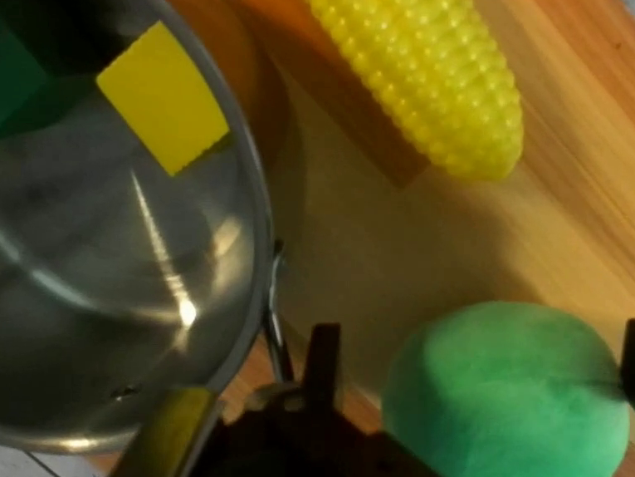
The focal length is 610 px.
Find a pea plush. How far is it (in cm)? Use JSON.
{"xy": [503, 395], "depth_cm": 15.1}
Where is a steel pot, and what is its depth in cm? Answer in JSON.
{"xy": [75, 246], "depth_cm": 20.2}
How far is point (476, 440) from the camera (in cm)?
14.9
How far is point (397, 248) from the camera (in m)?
0.19
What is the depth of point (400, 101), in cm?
14.2
